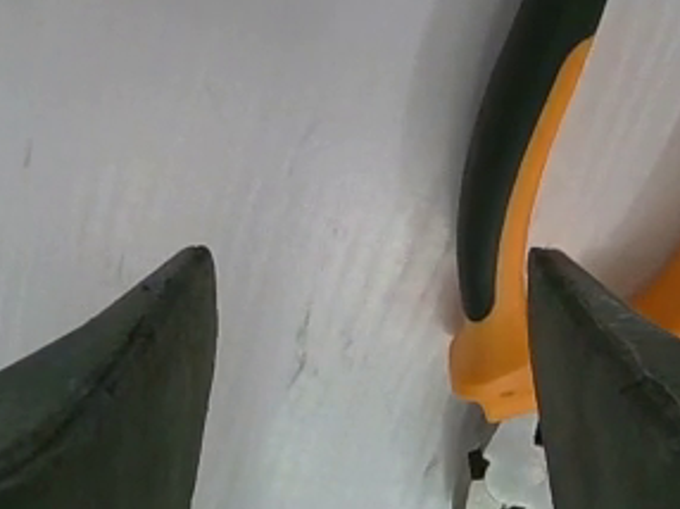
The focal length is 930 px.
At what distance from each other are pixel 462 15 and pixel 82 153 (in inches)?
3.23

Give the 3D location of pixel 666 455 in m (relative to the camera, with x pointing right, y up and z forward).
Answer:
(0.028, -0.017, 0.079)

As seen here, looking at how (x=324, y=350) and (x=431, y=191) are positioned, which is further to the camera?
(x=324, y=350)

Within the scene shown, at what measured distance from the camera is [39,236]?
7.98 inches

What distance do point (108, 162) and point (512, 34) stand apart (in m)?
0.086

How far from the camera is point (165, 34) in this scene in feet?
0.577

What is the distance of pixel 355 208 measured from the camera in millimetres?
198

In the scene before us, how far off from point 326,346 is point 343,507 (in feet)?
0.181

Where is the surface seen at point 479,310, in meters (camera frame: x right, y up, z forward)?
(0.029, -0.011, 0.193)

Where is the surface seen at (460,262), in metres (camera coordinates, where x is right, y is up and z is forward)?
(0.025, -0.001, 0.192)

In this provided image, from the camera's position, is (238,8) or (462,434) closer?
(238,8)

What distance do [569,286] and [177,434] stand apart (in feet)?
0.181

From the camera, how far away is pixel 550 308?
0.130 meters

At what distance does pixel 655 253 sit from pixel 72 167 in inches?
5.01

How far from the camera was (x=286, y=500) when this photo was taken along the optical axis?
25.0cm

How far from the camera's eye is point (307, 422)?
234mm

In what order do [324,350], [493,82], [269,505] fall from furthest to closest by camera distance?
[269,505]
[324,350]
[493,82]

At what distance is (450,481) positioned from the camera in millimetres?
245

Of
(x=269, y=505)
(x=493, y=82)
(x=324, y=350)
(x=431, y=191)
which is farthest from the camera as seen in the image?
(x=269, y=505)

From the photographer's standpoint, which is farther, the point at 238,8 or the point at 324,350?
the point at 324,350

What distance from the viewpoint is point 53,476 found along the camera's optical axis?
80 mm

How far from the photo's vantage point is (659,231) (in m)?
0.201

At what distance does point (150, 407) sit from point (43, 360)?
0.015 metres
